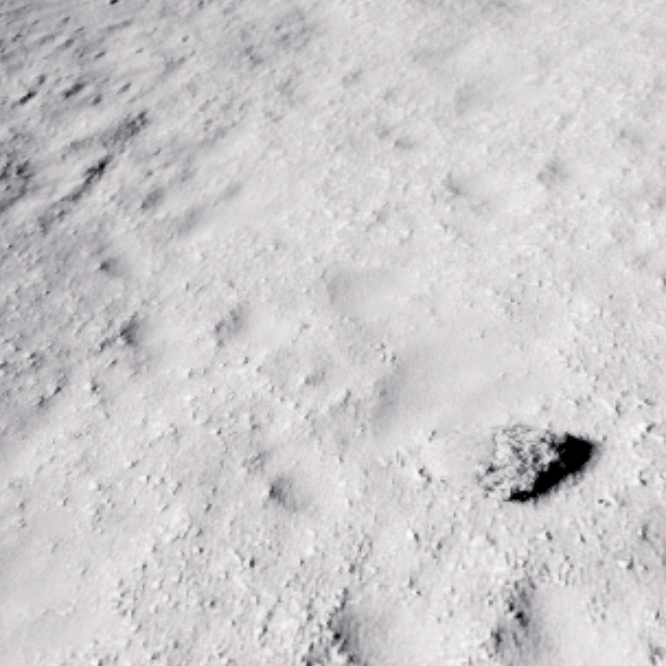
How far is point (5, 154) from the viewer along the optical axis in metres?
10.4

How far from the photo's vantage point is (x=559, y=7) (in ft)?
40.8

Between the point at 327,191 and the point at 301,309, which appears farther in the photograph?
the point at 327,191

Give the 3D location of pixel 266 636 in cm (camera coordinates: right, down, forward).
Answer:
(-45, 205, 443)

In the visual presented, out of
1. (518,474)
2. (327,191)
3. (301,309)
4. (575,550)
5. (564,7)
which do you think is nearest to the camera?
(575,550)

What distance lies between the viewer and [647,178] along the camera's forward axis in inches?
325

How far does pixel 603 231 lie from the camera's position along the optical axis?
7.61 metres

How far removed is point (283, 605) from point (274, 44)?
424 inches

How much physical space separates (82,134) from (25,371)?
520cm

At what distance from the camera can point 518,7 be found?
12.7 m

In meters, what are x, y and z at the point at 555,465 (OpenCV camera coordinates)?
(1.65, 1.02, 5.24)

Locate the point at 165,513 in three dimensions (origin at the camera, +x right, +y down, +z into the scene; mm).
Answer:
(-1340, 1455, 5348)

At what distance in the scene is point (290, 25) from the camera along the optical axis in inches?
536

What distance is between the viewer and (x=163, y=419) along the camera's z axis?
624cm

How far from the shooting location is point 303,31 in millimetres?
13352

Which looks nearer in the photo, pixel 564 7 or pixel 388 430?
pixel 388 430

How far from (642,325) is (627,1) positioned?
7.77 metres

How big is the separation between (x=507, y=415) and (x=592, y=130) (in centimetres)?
497

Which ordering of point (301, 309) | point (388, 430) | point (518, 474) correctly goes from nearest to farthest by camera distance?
1. point (518, 474)
2. point (388, 430)
3. point (301, 309)

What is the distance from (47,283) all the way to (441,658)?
6084 mm

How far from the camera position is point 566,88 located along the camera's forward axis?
10.3 metres

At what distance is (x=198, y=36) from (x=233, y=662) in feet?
38.9

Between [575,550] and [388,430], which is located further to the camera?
[388,430]
